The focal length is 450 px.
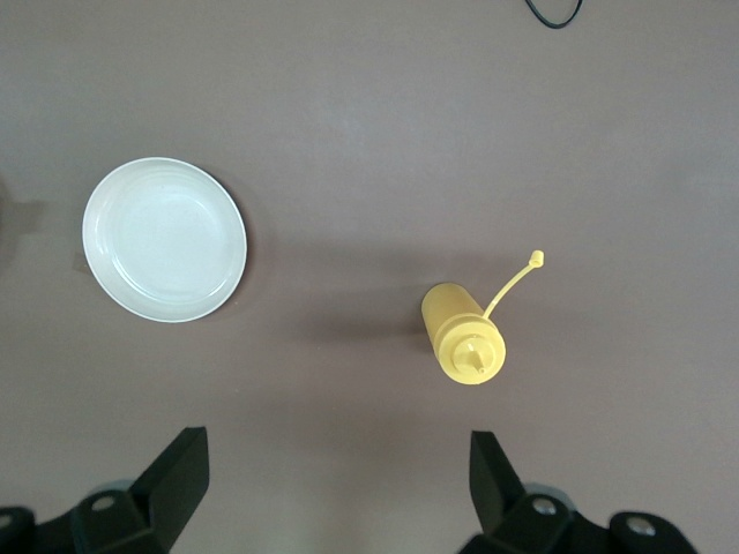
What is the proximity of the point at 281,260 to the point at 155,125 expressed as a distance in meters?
0.22

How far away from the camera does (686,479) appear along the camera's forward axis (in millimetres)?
607

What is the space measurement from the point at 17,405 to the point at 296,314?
41.1 cm

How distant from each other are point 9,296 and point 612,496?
854 mm

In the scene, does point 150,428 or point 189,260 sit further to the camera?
point 150,428

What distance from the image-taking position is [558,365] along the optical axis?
578 millimetres

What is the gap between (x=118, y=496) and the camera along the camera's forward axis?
10.9 centimetres

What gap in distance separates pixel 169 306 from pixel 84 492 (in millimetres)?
320

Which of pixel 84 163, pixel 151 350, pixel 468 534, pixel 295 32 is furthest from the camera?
pixel 468 534

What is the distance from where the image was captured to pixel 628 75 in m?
0.50

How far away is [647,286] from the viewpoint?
554 millimetres

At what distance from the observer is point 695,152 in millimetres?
520

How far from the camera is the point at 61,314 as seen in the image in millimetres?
578

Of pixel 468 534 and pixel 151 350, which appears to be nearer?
pixel 151 350

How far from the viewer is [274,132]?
1.726 feet

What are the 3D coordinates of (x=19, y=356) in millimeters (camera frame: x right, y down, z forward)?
(-473, 103, 592)

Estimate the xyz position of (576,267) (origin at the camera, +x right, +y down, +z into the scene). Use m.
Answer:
(0.253, -0.014, 0.551)

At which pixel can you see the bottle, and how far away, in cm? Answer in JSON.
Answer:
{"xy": [464, 335], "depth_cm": 39.9}
